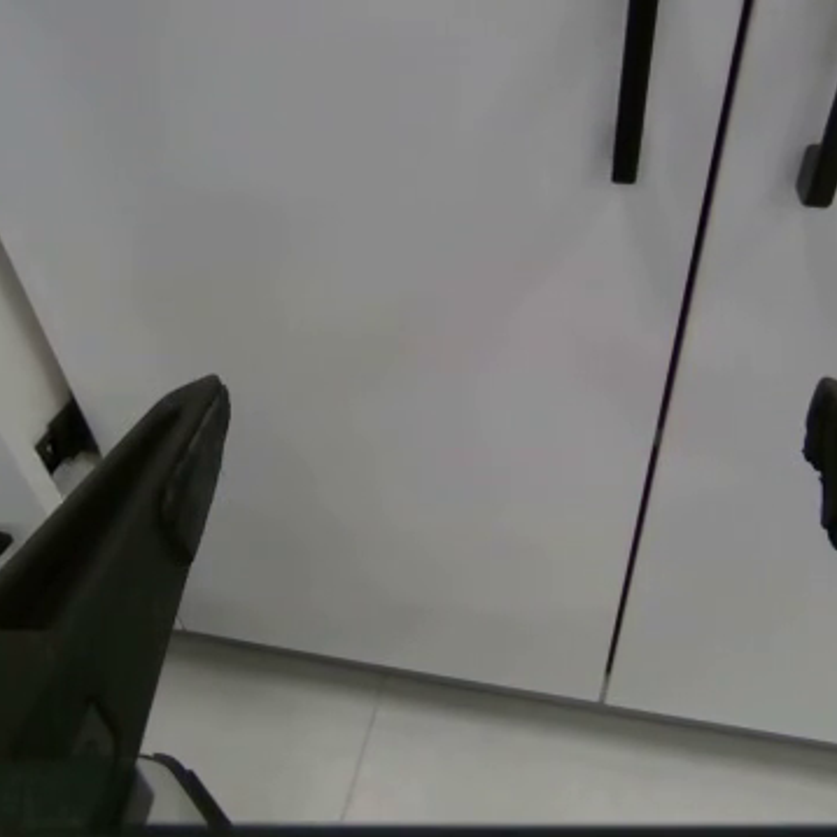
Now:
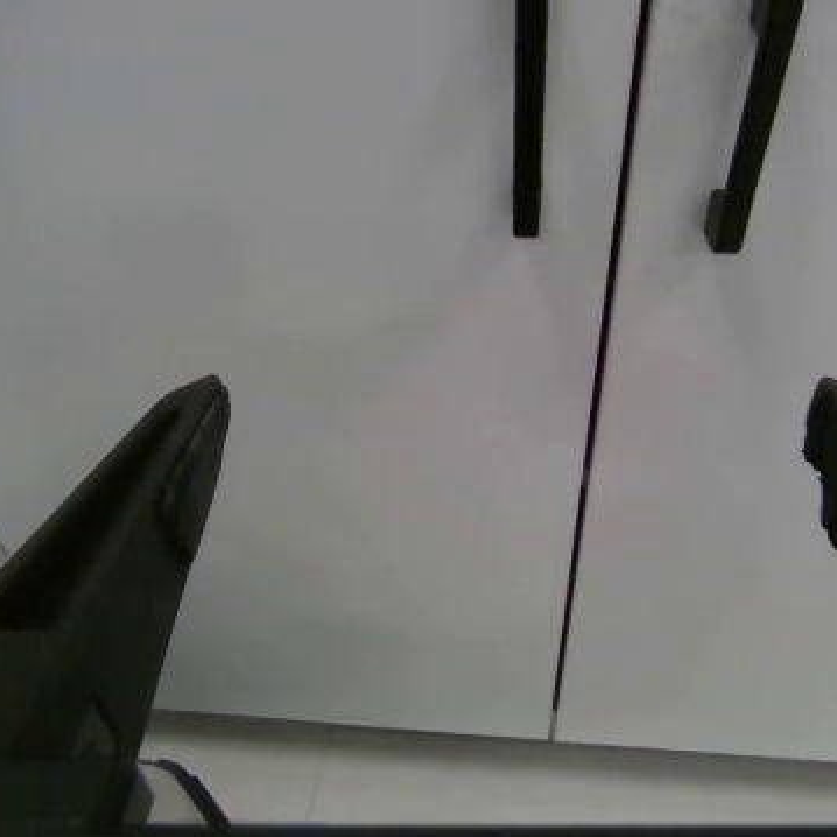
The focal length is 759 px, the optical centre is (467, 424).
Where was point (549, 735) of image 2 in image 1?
[599, 697]
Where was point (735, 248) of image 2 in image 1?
[826, 202]
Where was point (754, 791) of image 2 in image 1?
[799, 777]
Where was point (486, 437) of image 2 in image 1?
[567, 383]
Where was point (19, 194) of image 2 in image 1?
[165, 125]
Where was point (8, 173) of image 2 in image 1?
[157, 104]
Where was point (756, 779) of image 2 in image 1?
[802, 766]
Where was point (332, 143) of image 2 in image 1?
[451, 86]
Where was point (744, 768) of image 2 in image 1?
[791, 754]
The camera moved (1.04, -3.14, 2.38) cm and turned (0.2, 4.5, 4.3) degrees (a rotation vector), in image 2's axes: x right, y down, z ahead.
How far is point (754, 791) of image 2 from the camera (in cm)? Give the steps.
In image 1: (799, 777)
Lens distortion: small
With the camera's turn undone = (799, 777) rotated by (-0.2, -4.5, -4.3) degrees = (755, 746)
Parallax in y = 746 - 791 = -45 px
Pixels from centre = 746 - 424 = 322 px
Depth = (focal length * move down - pixels from centre * move ahead) / parallax = (759 * (-3.14) - 322 * 2.38) / (-45) = (-2383.26 - 766.36) / (-45) = -3149.62 / (-45) = 70.0 cm
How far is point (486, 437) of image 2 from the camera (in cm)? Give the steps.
In image 1: (567, 383)
Lens distortion: small
With the camera's turn undone = (567, 383) rotated by (-0.2, -4.5, -4.3) degrees = (504, 381)
Parallax in y = 381 - 437 = -56 px
Pixels from centre = 381 - 424 = -43 px
Depth = (focal length * move down - pixels from centre * move ahead) / parallax = (759 * (-3.14) - (-43) * 2.38) / (-56) = (-2383.26 - (-102.34)) / (-56) = -2280.92 / (-56) = 40.7 cm
